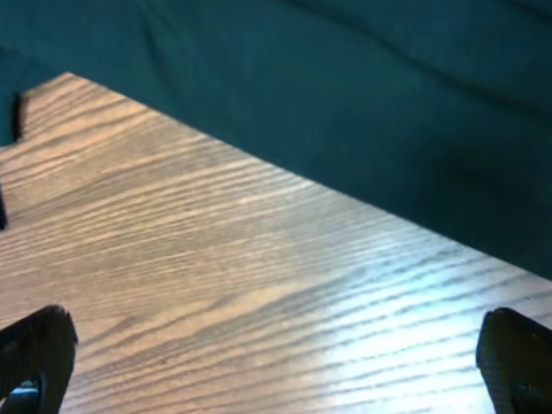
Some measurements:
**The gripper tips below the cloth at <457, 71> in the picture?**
yes

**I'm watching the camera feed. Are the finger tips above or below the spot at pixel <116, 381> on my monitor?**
above

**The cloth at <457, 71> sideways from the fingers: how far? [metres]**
right 0.078

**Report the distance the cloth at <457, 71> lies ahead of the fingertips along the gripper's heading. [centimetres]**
11.8

